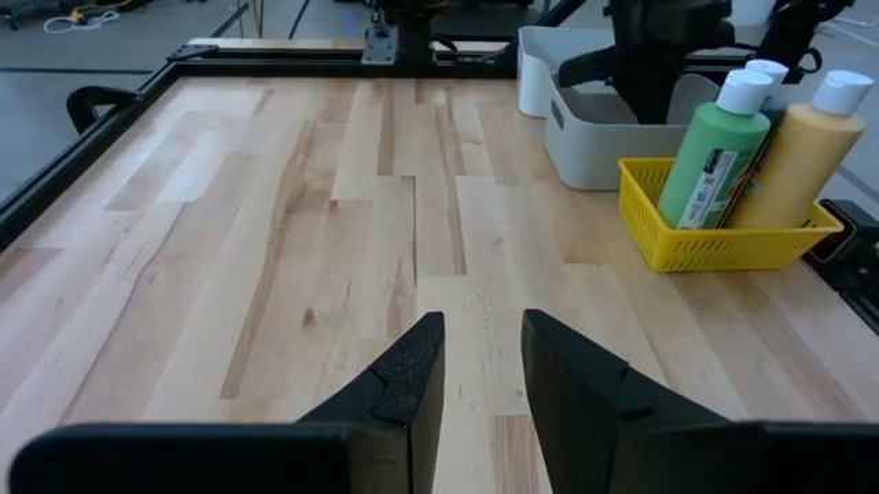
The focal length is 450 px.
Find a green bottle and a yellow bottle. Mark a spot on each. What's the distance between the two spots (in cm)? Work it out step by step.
Green bottle: pixel (728, 131), depth: about 30.6 cm
Yellow bottle: pixel (819, 132), depth: about 31.1 cm
Gap in the image plane: about 6.8 cm
Depth gap = 31.1 - 30.6 = 0.5 cm
Total distance = sqrt(gap in the image plane^2 + depth gap^2) = sqrt(6.8^2 + 0.5^2) = 6.8 cm
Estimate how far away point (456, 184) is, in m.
0.488
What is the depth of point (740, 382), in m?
0.308
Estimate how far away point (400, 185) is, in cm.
48.6
